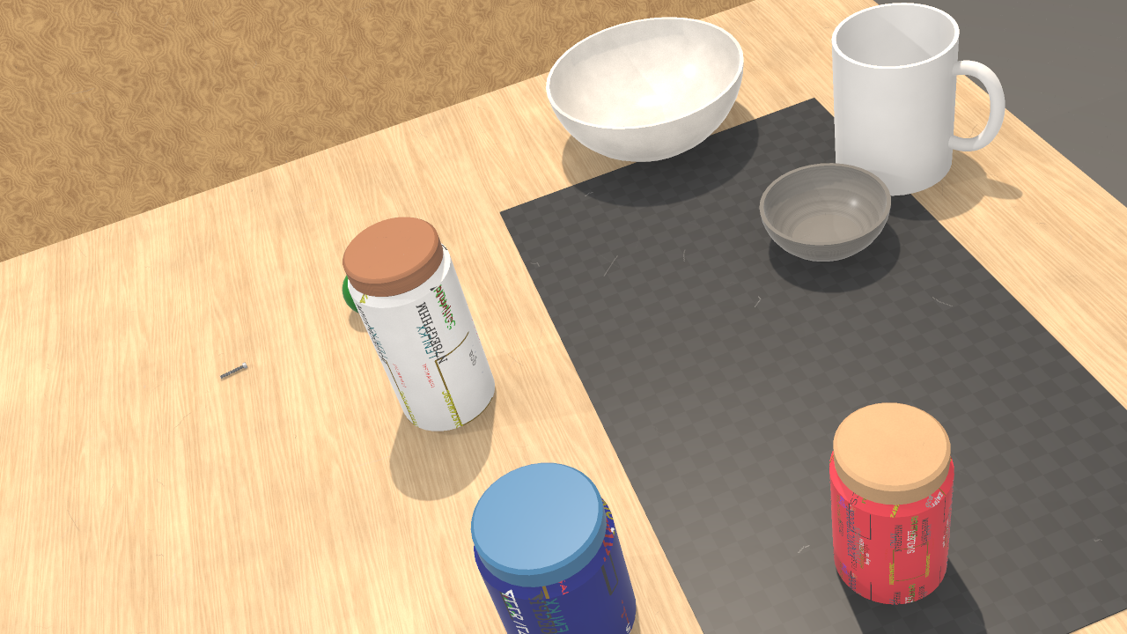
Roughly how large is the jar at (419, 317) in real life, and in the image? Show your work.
Actual size ≈ 15.0 cm
Edge pixels: (376, 222), (467, 422)
Size in the image = √((467 − 376)² + (422 − 222)²) = 220 px
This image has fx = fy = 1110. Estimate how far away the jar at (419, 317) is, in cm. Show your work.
Distance = focal length × actual size ÷ size in the image = 1110 × 15.0 ÷ 220 = 75.7 cm
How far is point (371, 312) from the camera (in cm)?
68.5
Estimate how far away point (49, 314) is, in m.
0.951
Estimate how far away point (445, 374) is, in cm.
72.3
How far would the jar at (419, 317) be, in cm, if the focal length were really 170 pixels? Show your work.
Distance = focal length × actual size ÷ size in the image = 170 × 15.0 ÷ 220 = 11.6 cm
